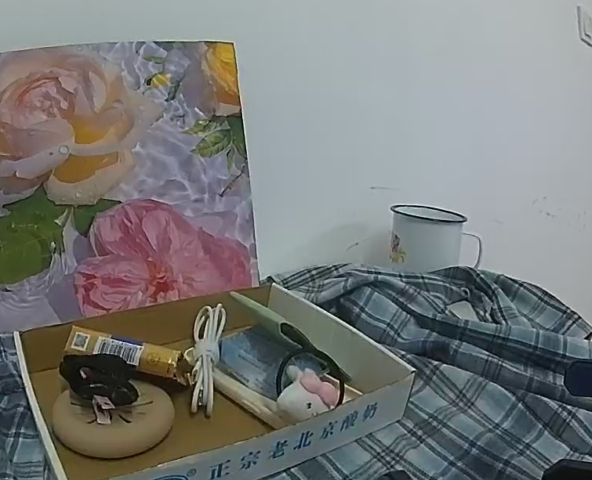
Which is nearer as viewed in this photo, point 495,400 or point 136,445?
point 136,445

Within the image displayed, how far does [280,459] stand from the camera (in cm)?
25.8

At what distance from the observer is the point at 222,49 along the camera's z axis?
50.8cm

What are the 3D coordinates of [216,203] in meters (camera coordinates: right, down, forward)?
(-0.081, -0.038, 0.491)

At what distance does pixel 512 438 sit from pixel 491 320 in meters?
0.21

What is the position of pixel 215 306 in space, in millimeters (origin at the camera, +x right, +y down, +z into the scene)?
(-72, 59, 422)

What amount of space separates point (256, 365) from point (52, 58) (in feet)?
1.20

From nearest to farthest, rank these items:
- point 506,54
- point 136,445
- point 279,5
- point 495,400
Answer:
point 136,445 → point 495,400 → point 279,5 → point 506,54

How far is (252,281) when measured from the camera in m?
0.50

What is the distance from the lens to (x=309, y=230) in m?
0.67

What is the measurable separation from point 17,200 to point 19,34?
0.20m

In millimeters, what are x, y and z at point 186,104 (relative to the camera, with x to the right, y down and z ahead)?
(-108, -145, 485)

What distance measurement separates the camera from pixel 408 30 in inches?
27.82

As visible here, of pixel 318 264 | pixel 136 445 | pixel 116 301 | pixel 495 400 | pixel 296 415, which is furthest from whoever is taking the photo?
pixel 318 264

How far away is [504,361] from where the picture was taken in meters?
0.39

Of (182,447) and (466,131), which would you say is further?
(466,131)

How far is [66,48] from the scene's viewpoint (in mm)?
436

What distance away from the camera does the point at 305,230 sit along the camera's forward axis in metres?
0.67

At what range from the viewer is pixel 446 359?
0.41m

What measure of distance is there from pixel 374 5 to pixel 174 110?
0.39m

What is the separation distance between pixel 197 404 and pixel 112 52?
1.209ft

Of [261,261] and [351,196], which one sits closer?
[261,261]

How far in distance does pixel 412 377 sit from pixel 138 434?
0.615ft
